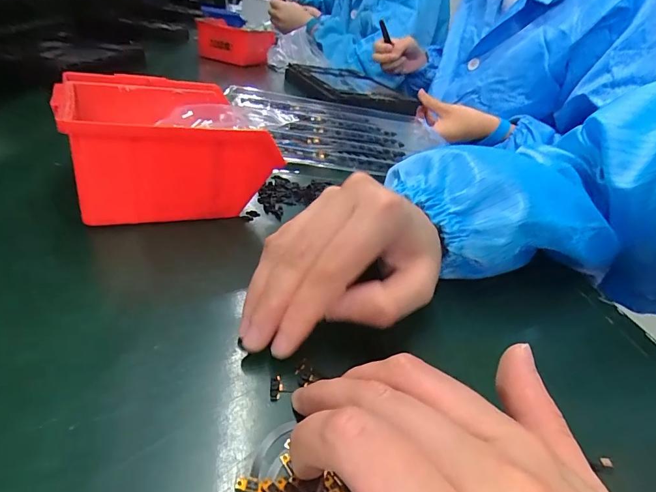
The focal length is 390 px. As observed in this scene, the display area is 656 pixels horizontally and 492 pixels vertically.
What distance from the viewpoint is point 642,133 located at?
278 mm

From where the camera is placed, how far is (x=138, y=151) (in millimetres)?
215

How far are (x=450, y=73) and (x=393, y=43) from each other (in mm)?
127

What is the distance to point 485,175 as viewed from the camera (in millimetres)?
235

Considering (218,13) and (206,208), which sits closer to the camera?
(206,208)

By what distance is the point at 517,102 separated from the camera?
2.125ft

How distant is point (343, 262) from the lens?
0.548ft

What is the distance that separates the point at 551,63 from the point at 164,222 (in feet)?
1.97

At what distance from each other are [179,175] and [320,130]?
9.31 inches

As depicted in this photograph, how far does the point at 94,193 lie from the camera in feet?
0.72

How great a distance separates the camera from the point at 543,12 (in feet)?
1.96

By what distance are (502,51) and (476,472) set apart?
0.70m

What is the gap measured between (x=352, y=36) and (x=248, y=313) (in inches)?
36.56

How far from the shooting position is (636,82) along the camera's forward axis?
0.54 metres

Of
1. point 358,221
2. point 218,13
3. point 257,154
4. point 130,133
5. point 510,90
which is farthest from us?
point 218,13

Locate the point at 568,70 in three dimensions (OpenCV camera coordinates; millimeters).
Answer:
(338, -249, 578)

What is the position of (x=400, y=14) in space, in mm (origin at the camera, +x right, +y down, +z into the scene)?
(159, -519, 889)

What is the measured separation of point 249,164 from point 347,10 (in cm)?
103.6

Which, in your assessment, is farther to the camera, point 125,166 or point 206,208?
point 206,208

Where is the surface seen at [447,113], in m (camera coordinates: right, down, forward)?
(0.189, -0.214, 0.644)

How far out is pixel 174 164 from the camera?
0.754 feet

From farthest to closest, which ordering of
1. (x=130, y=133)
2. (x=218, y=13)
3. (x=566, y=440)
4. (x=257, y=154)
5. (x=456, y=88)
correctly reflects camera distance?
(x=218, y=13) > (x=456, y=88) > (x=257, y=154) > (x=130, y=133) > (x=566, y=440)

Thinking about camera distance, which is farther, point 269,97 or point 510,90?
point 510,90
